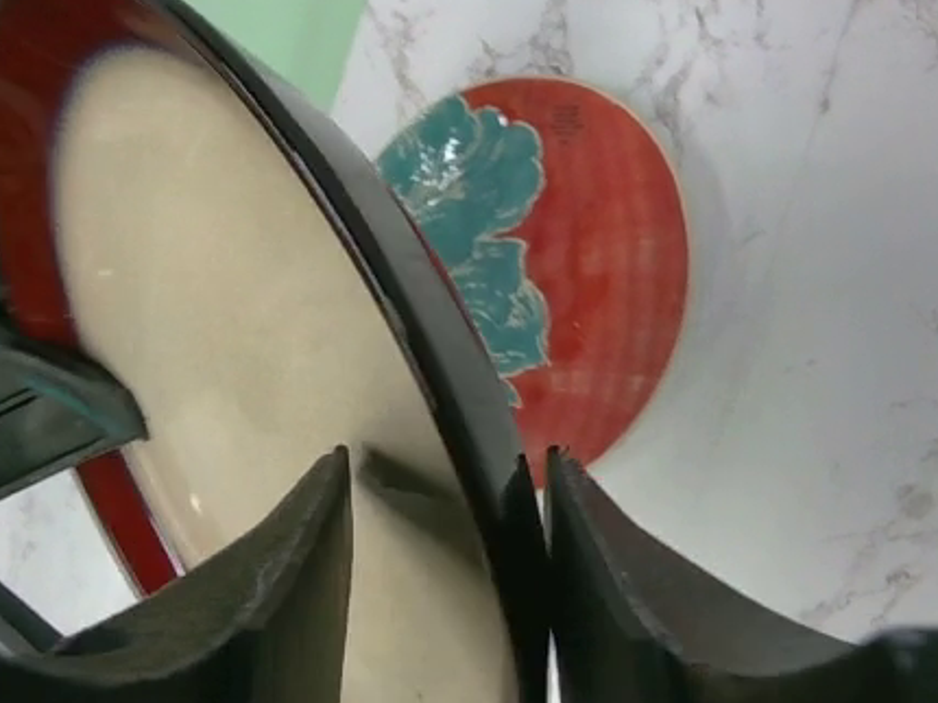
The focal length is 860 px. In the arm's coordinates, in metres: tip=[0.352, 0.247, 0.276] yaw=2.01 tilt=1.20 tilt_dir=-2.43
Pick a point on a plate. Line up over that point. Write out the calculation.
Plate: pixel (535, 184)
Spot straight below the gripper: (449, 474)
Gap right in the image ≈ -0.105 m (measured parallel to the ground, though from here the point appears right of the landing spot)
Gap up in the image ≈ 0.173 m
Image right, in the arm's axes = (cos(yaw), sin(yaw)) = (cos(2.01), sin(2.01)) = (-0.425, 0.905)
Image up, in the arm's axes = (-sin(yaw), cos(yaw)) = (-0.905, -0.425)
Move = gap right * image right + gap up * image up = -0.105 * (-0.425, 0.905) + 0.173 * (-0.905, -0.425) = (-0.112, -0.169) m
New position = tip + move = (0.352, 0.247) + (-0.112, -0.169) = (0.240, 0.078) m
Distance to move = sqrt((-0.112)^2 + (-0.169)^2) = 0.203 m
Lined up already (within 0.02 m)? 0.203 >= 0.02, so no
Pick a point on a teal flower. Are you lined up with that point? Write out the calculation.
Teal flower: pixel (461, 169)
Spot straight below the gripper: (449, 474)
Gap right in the image ≈ -0.147 m
Gap up in the image ≈ 0.193 m
Image right, in the arm's axes = (cos(yaw), sin(yaw)) = (cos(2.01), sin(2.01)) = (-0.425, 0.905)
Image up, in the arm's axes = (-sin(yaw), cos(yaw)) = (-0.905, -0.425)
Move = gap right * image right + gap up * image up = -0.147 * (-0.425, 0.905) + 0.193 * (-0.905, -0.425) = (-0.112, -0.215) m
New position = tip + move = (0.352, 0.247) + (-0.112, -0.215) = (0.240, 0.032) m
Distance to move = sqrt((-0.112)^2 + (-0.215)^2) = 0.242 m
Lined up (within 0.02 m)? 0.242 >= 0.02, so no
